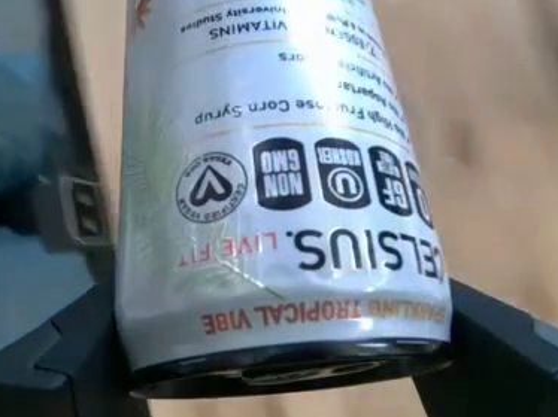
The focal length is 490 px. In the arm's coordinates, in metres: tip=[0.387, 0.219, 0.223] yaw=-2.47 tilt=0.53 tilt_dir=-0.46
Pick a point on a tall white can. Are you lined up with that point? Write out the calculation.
Tall white can: pixel (284, 298)
Spot straight below the gripper: (285, 280)
Error right in the image ≈ 0.006 m
Error up in the image ≈ 0.000 m
Image right, in the arm's axes = (cos(yaw), sin(yaw)) = (cos(-2.47), sin(-2.47)) = (-0.783, -0.622)
Image up, in the arm's axes = (-sin(yaw), cos(yaw)) = (0.622, -0.783)
Move = error right × image right + error up × image up = 0.006 × (-0.783, -0.622) + 0.000 × (0.622, -0.783) = (-0.005, -0.004) m
Goal = tip + move = (0.387, 0.219) + (-0.005, -0.004) = (0.382, 0.215) m
Distance to move = √((-0.005)² + (-0.004)²) = 0.006 m
Lined up (within 0.02 m)? 0.006 < 0.02, so yes
